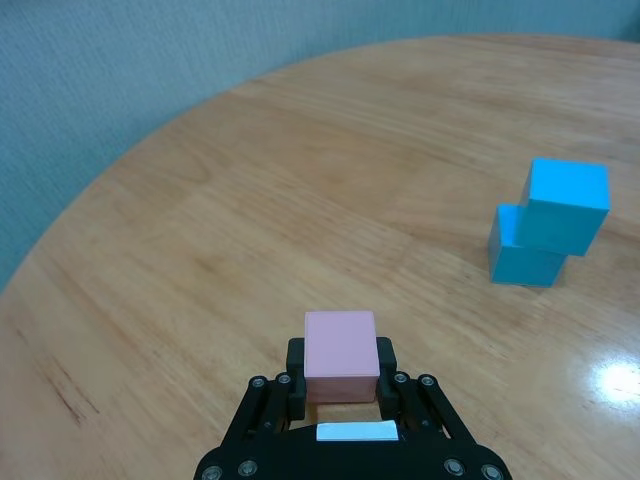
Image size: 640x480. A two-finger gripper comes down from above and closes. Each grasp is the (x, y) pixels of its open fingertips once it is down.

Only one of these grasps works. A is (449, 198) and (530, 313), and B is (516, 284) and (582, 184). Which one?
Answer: B

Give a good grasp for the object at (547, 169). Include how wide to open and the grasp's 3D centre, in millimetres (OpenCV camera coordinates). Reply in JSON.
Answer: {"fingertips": [[517, 194], [569, 271]], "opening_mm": 53, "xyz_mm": [111, -7, 192]}

